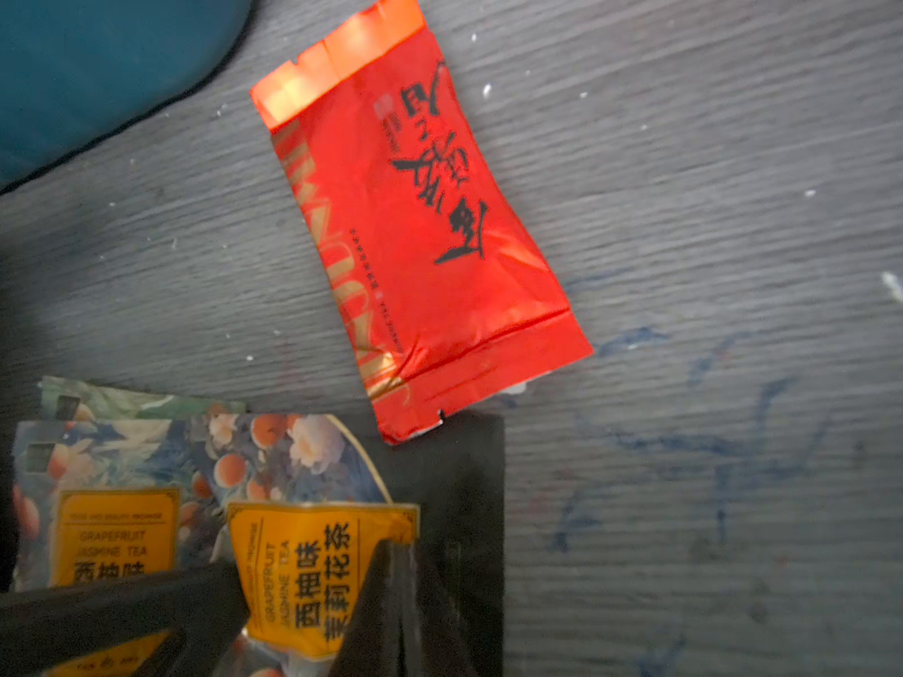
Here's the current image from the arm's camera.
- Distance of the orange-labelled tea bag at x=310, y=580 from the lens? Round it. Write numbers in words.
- Nine centimetres.
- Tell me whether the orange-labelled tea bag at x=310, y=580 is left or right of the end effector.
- Left.
